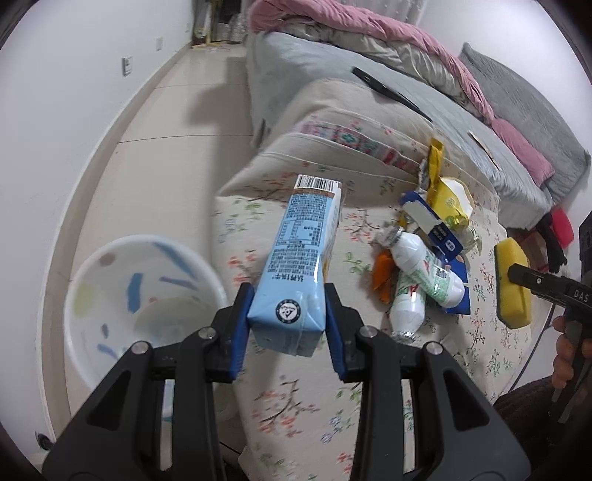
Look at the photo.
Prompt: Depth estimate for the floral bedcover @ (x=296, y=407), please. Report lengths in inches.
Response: About 5.8 in

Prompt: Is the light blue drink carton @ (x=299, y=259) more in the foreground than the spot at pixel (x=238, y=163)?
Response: Yes

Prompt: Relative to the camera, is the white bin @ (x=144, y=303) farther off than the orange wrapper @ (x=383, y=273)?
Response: Yes

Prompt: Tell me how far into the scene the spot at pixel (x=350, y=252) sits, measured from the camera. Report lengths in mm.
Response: About 244 mm

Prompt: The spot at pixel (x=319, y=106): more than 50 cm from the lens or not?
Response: No

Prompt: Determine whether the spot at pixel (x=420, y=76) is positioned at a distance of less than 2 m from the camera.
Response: Yes

